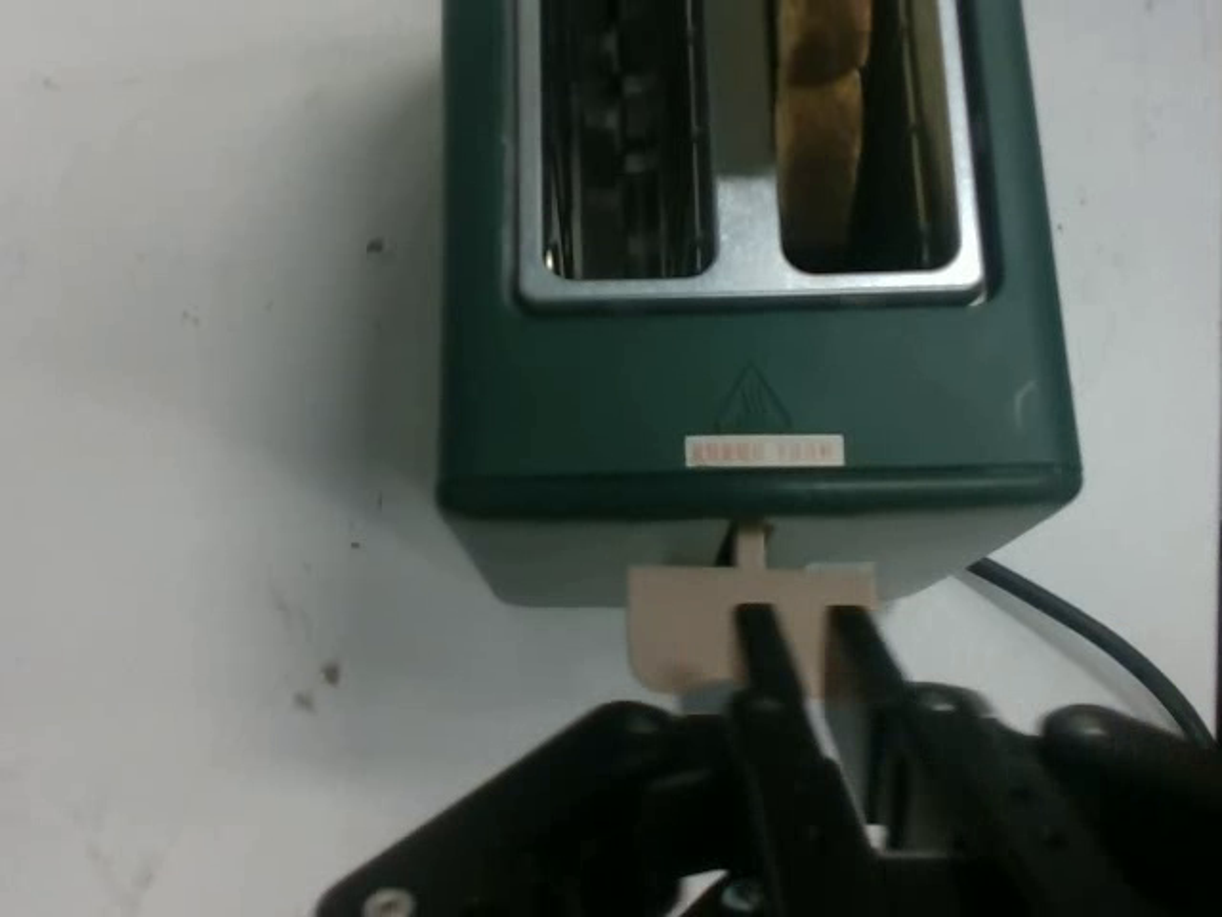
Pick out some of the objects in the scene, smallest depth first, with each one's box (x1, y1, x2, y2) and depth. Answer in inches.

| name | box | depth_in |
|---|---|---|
| bread slice | [775, 69, 863, 269] | 8.9 |
| green toaster | [437, 0, 1083, 606] | 8.9 |

